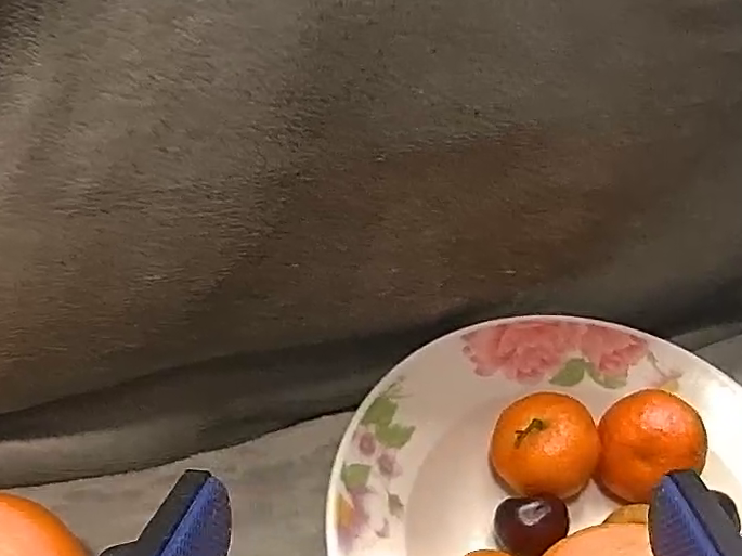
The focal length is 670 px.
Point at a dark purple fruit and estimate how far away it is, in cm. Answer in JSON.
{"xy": [528, 522], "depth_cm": 19.7}
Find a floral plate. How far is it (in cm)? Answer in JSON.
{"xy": [413, 493], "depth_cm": 20.3}
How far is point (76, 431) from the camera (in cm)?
19.9
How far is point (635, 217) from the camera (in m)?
0.237
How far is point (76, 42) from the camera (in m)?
0.124
